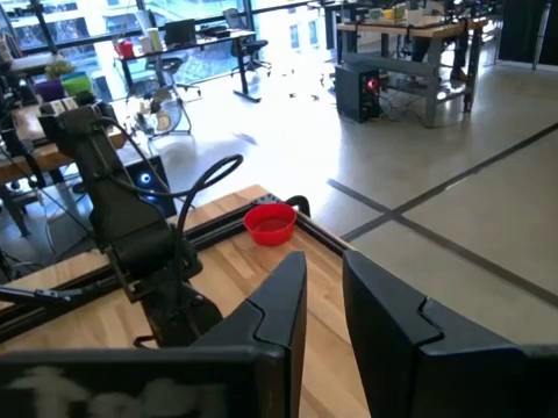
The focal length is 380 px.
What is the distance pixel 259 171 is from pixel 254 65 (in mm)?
2677

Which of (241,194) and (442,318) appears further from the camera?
(241,194)

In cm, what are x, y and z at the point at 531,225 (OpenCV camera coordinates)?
(146.6, 9.8, 211.8)

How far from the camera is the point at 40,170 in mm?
1551

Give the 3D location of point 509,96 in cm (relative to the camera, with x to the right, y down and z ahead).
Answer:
(244.6, -118.8, 387.1)

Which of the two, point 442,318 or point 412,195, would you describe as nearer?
point 442,318

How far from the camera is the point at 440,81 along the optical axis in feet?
10.975

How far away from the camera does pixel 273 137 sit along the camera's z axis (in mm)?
3763

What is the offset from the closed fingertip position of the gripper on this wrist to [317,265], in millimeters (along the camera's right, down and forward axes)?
(65, 98, 667)

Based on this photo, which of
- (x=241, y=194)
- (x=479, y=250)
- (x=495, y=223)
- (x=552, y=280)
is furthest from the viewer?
(x=495, y=223)

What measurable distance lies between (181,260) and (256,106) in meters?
4.511

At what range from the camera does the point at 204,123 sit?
14.503ft

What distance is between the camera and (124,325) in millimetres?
702

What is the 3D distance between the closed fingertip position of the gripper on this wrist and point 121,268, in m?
0.353

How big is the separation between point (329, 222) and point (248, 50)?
3.570 meters

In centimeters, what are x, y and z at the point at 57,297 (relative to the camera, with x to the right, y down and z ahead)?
(-41.6, 16.8, 73.0)

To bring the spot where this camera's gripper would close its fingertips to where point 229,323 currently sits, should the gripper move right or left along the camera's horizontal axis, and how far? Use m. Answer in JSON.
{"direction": "left", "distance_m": 0.024}

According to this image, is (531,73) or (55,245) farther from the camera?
(531,73)

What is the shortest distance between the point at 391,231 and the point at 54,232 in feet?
7.127

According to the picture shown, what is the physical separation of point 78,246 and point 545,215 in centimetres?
282.7

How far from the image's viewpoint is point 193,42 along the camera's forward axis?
14.093ft

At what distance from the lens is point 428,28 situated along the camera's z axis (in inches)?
119.96

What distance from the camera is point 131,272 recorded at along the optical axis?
410 millimetres

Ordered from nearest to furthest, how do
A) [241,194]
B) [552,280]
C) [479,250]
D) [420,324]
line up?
[420,324], [241,194], [552,280], [479,250]

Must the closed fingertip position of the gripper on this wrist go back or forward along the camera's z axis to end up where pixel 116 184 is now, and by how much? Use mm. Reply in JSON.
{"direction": "forward", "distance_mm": 339}

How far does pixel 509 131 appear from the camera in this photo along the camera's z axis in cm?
318.1

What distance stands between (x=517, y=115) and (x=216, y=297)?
147.71 inches
